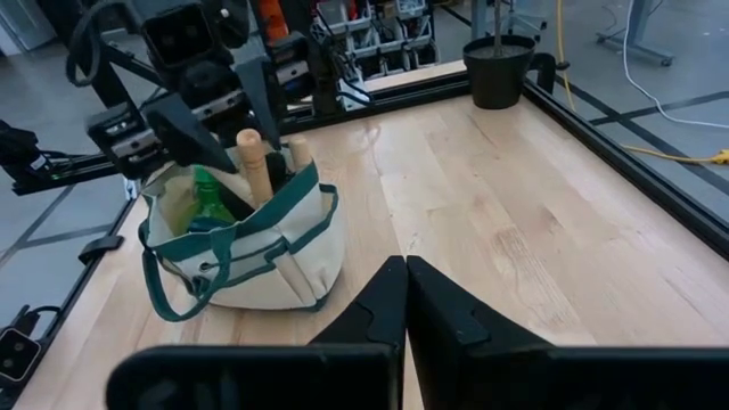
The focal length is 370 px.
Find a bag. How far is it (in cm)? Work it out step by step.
Pixel: (262, 263)
Endpoints: (143, 246), (343, 229)
Apparent size = √((343 - 143)² + (246 - 229)²) = 201 px
Actual size ≈ 17.3 cm
Distance = focal length · actual size / apparent size = 370 · 17.3 / 201 = 31.8 cm
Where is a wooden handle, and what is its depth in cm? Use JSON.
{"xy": [252, 152], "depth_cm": 26.1}
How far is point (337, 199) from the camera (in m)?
0.357
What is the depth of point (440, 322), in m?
0.067
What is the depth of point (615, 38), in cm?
295.0
